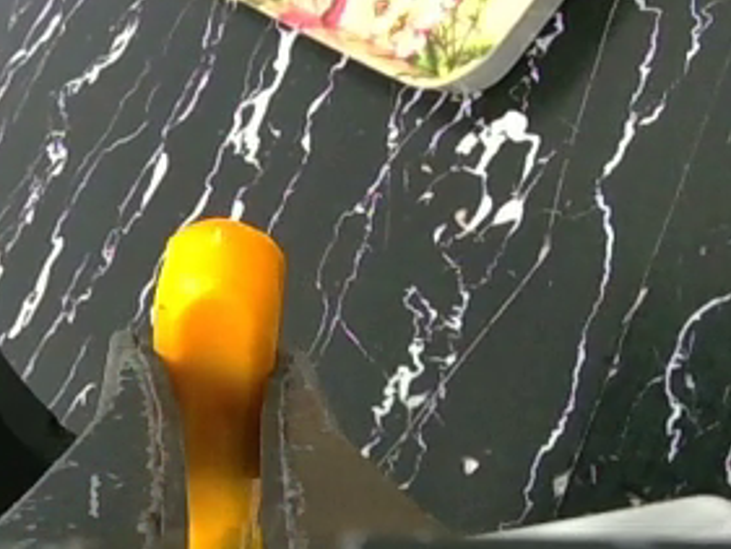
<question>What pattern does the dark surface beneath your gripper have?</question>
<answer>White marble-like veins</answer>
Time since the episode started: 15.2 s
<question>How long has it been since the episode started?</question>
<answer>It has been 15.2 s since the episode started.</answer>
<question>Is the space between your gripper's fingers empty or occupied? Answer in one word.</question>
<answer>Occupied</answer>
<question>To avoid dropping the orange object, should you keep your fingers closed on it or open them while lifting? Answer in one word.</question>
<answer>Closed</answer>
<question>Give the depth of the spot at <401, 253> relative to the camera. Tell me briefly.</question>
<answer>Somewhere near 31.6 cm.</answer>
<question>The spot at <544, 524> and the point at <217, 357>: which is further from the camera? Tell me briefly.</question>
<answer>It would be the spot at <544, 524>.</answer>
<question>Please identify which of the spot at <331, 225> and the spot at <209, 378> is nearest the camera. Tell me briefly.</question>
<answer>The spot at <209, 378> is nearer the lens.</answer>
